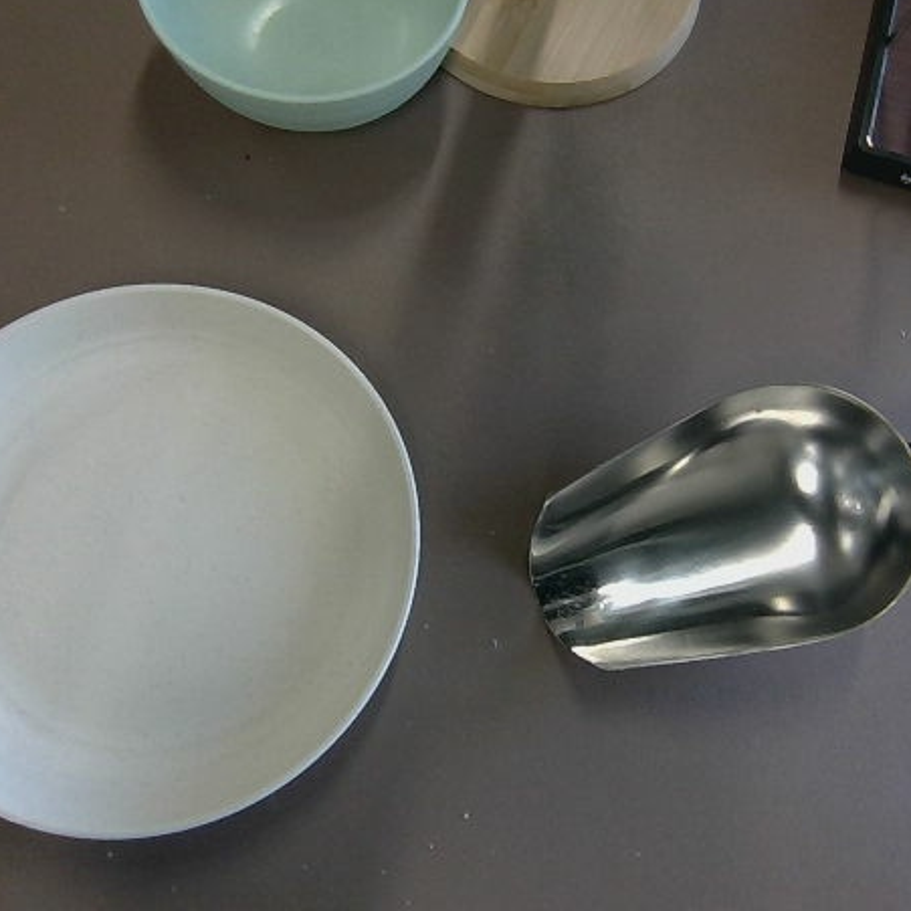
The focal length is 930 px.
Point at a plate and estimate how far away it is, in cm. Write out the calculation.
Pixel: (144, 528)
Opposite edges: (142, 285), (142, 835)
Size in the image = 835 - 285 = 550 px
Real size ≈ 20.3 cm
Depth = focal length · real size / size in the image = 930 · 20.3 / 550 = 34.3 cm
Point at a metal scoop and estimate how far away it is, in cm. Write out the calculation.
Pixel: (760, 528)
Opposite edges: (818, 387), (864, 620)
Size in the image = √((864 - 818)² + (620 - 387)²) = 237 px
Real size ≈ 9.0 cm
Depth = focal length · real size / size in the image = 930 · 9.0 / 237 = 35.3 cm
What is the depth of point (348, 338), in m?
0.396
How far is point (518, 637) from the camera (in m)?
0.367
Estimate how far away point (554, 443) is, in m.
0.391
